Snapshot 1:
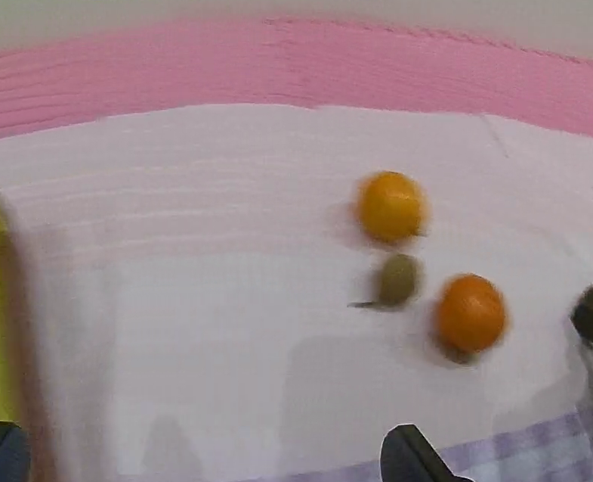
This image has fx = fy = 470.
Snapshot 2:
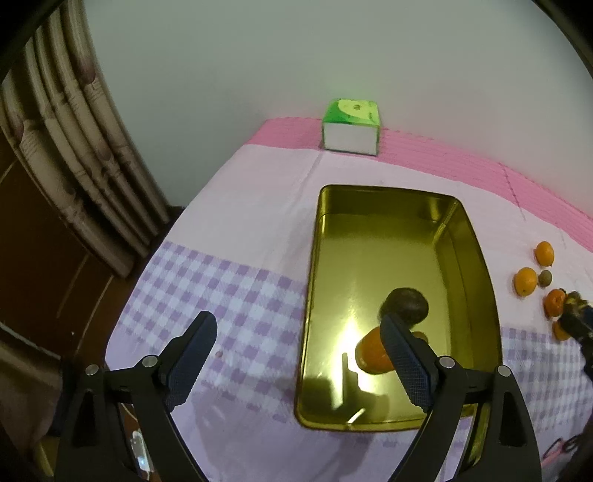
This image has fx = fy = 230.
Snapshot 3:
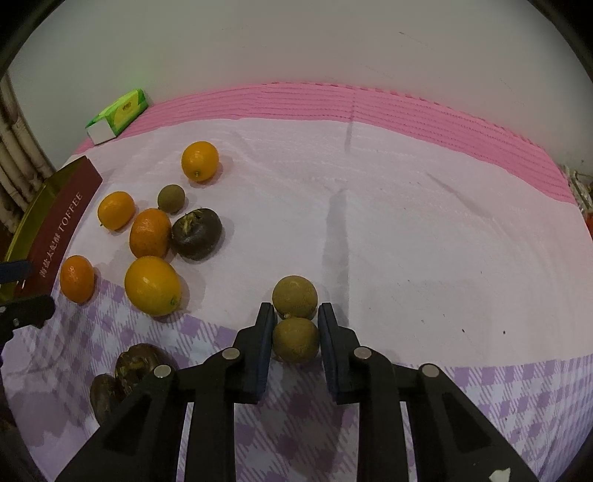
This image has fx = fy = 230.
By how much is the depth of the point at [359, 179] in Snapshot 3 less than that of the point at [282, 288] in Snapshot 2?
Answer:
50 millimetres
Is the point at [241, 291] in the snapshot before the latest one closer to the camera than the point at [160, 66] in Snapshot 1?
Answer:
yes
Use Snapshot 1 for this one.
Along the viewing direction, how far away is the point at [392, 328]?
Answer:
217 millimetres
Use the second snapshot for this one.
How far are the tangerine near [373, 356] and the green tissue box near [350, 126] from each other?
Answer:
330 millimetres
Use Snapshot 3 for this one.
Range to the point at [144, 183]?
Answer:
207 millimetres
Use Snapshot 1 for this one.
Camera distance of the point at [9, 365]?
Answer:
128 millimetres
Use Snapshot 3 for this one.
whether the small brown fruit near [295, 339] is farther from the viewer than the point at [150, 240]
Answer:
no
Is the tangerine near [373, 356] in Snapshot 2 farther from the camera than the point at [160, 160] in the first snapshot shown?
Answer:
no
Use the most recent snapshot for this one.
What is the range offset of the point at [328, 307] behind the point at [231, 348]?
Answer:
31 millimetres
